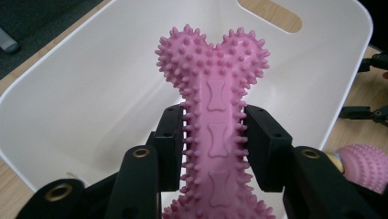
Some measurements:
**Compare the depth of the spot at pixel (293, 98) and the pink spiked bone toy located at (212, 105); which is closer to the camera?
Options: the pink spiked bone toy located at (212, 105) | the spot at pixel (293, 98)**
the pink spiked bone toy located at (212, 105)

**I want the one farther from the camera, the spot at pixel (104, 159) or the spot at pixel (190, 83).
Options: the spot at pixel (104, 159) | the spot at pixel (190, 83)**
the spot at pixel (104, 159)

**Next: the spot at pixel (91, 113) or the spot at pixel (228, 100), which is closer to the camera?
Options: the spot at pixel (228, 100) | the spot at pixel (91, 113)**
the spot at pixel (228, 100)

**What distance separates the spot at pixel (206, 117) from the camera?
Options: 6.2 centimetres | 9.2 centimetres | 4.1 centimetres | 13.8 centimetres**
9.2 centimetres

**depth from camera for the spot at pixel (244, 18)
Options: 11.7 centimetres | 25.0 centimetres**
25.0 centimetres

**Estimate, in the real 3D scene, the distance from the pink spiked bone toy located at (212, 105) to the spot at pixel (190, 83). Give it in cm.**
1.8 centimetres

